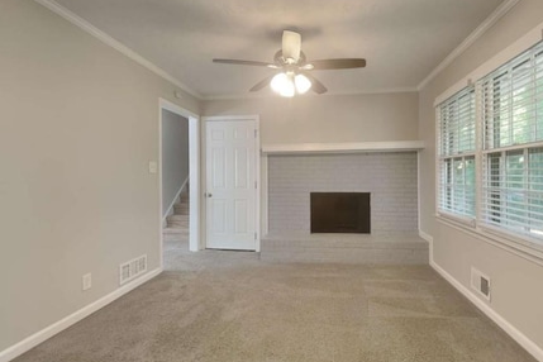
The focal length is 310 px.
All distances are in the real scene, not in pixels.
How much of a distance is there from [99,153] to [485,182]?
3.39m

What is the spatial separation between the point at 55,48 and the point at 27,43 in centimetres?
22

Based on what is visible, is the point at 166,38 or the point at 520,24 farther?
the point at 166,38

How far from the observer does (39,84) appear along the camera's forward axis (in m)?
2.28

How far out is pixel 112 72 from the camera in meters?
3.00

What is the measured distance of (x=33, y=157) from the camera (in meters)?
2.25

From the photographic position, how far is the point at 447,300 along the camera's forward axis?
2.77 meters

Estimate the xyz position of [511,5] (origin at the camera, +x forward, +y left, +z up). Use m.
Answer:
(2.04, -1.73, 1.25)

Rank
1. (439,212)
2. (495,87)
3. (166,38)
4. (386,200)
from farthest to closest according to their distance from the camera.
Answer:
(386,200), (439,212), (166,38), (495,87)

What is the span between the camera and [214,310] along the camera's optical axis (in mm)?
2782

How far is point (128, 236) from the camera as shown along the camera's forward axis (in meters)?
3.27

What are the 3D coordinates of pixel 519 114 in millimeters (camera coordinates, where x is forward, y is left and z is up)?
(2035, -1768, 472)

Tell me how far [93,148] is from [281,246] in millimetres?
2568

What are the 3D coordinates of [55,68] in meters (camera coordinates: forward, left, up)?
(2.41, 1.60, 0.84)

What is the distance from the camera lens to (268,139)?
4726mm

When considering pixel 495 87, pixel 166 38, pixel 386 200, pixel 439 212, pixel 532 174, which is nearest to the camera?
pixel 532 174

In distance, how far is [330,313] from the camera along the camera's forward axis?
264cm

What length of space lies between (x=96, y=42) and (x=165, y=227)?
3.97 meters

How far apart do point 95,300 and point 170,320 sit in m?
0.75

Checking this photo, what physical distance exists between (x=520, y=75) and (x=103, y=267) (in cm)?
371

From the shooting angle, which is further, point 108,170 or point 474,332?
point 108,170

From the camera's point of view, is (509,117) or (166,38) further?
(166,38)

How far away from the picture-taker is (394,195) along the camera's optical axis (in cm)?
441
